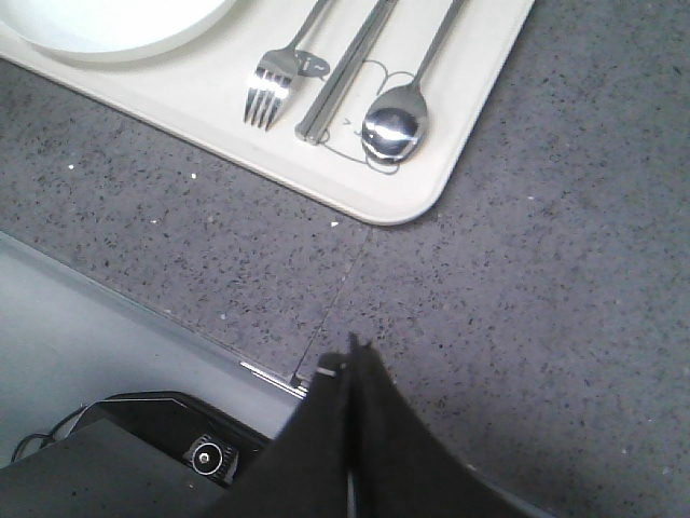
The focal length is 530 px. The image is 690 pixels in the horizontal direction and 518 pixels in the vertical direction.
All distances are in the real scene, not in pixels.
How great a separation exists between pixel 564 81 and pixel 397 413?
12.05 inches

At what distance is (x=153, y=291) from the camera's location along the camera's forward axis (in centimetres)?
28.9

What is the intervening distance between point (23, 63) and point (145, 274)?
0.167 m

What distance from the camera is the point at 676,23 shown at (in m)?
0.347

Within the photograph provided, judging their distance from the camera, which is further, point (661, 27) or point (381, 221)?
point (661, 27)

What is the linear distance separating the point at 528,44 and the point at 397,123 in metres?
0.109

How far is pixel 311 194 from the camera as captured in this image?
0.996 feet

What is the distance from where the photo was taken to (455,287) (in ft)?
0.941

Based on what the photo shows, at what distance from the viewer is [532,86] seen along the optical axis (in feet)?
1.086

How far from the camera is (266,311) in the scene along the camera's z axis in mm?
284

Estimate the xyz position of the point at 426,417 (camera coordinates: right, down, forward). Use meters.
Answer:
(0.042, 0.084, 0.264)

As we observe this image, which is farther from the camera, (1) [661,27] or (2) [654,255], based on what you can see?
(1) [661,27]

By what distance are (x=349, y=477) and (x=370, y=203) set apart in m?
0.216

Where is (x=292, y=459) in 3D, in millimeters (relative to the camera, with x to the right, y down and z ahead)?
(-7, 29, 74)

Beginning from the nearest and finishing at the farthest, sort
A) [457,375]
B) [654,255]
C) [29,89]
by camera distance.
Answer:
[457,375], [654,255], [29,89]

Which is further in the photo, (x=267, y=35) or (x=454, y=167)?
(x=267, y=35)

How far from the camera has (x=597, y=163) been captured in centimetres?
31.1

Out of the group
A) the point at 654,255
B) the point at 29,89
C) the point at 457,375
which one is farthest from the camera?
the point at 29,89

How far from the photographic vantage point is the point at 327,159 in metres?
0.315

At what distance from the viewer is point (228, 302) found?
11.26 inches

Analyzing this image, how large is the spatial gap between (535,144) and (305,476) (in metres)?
0.289

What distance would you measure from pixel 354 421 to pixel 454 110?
26.7 centimetres

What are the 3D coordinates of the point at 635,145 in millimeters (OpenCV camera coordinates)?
(173, -60, 315)
